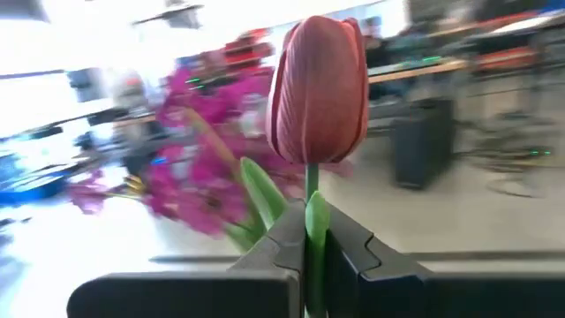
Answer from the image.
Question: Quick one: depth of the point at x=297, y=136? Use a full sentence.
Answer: From the viewpoint of this photo, the point at x=297, y=136 is 0.09 metres away.

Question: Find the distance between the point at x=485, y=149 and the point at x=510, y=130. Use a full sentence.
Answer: The point at x=510, y=130 lies at a distance from the point at x=485, y=149 of about 0.55 metres.

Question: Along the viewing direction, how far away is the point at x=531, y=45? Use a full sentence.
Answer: The estimated depth of the point at x=531, y=45 from the camera is 2.77 metres.

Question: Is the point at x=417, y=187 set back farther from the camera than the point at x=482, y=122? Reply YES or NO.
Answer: NO

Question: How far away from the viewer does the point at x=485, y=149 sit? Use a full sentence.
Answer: From the viewpoint of this photo, the point at x=485, y=149 is 2.54 metres away.

